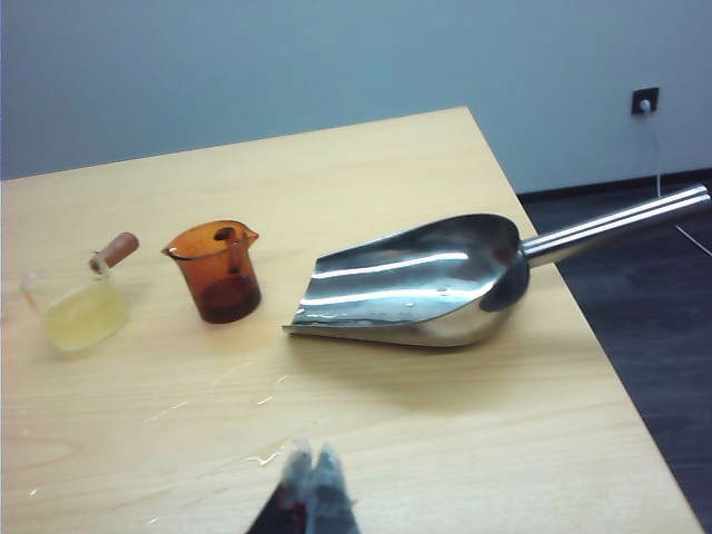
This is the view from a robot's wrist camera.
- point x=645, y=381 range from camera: 1.22m
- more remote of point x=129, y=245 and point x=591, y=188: point x=591, y=188
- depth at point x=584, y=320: 0.32m
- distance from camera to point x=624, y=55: 1.68m
